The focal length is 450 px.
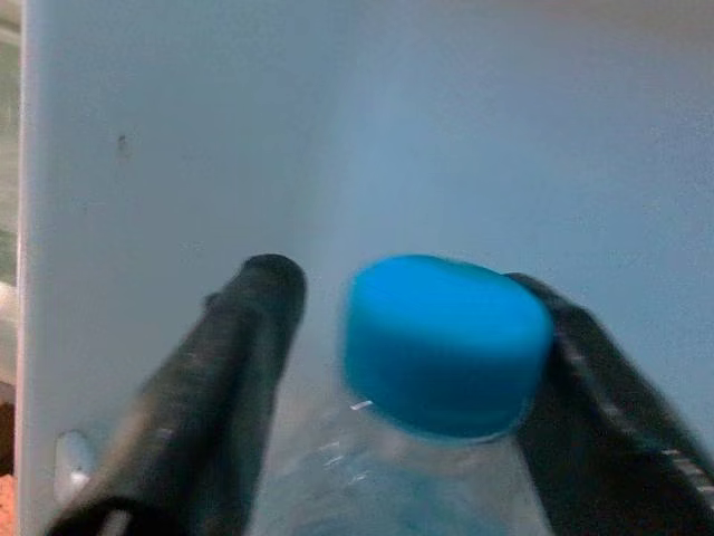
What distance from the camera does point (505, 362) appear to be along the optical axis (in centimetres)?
6.6

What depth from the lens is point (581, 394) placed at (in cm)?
6.3

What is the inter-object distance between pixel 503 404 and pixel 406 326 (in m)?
0.020

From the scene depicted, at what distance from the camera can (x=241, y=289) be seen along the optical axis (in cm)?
7.7

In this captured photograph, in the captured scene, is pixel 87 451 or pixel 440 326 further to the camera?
pixel 87 451

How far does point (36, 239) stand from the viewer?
10.2 cm

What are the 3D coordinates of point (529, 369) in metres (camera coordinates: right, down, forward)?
(0.026, 0.016, 0.068)

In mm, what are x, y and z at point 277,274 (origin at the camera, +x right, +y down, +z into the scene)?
(-15, 2, 85)

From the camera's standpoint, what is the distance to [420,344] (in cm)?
6.6

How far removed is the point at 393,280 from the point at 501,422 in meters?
0.028

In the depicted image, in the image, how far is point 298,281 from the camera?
8.9cm

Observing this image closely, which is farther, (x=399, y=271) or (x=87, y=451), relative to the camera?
(x=87, y=451)

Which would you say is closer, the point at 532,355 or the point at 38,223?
the point at 532,355

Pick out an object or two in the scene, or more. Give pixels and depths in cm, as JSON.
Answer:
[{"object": "cap", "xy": [445, 341], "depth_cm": 6.6}]

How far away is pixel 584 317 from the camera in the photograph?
75 millimetres

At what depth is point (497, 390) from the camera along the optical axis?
0.221ft

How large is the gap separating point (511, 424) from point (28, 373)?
0.116m
